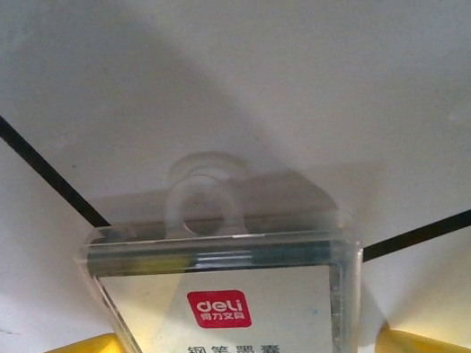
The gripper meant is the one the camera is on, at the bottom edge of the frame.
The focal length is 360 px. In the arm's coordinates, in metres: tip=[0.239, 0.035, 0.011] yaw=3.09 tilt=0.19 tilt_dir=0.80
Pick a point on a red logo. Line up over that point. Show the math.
Red logo: pixel (219, 309)
Going straight down, the gripper lands at: (250, 350)
Error right in the picture: about -0.005 m
Error up in the picture: about 0.024 m
Picture right, in the arm's axes = (cos(yaw), sin(yaw)) = (cos(3.09), sin(3.09)) = (-0.999, 0.052)
Picture up, in the arm's axes = (-sin(yaw), cos(yaw)) = (-0.052, -0.999)
Move = error right * picture right + error up * picture up = -0.005 * (-0.999, 0.052) + 0.024 * (-0.052, -0.999) = (0.004, -0.024) m
Target = tip + move = (0.239, 0.035) + (0.004, -0.024) = (0.243, 0.011) m
Length of the move = sqrt(0.004^2 + (-0.024)^2) = 0.024 m
Lined up already (within 0.02 m)? 0.024 >= 0.02, so no
